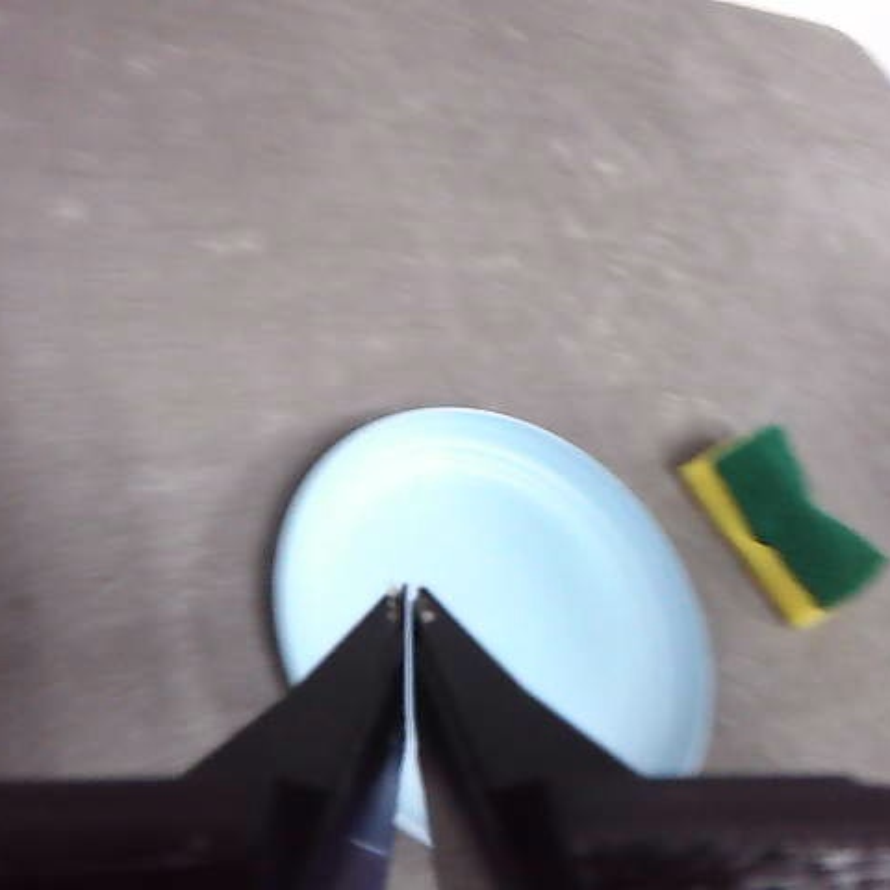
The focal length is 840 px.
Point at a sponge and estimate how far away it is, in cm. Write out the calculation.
Position in the image: (785, 521)
Edge pixels: (727, 443), (844, 601)
Span in the image = √((844 − 727)² + (601 − 443)²) = 197 px
True span ≈ 10.1 cm
Depth = focal length × true span / span in the image = 840 × 10.1 / 197 = 43.1 cm
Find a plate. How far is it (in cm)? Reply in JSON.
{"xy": [525, 577], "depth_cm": 39.3}
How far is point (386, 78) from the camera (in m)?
0.58
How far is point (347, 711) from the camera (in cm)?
9.1
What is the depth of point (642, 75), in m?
0.74
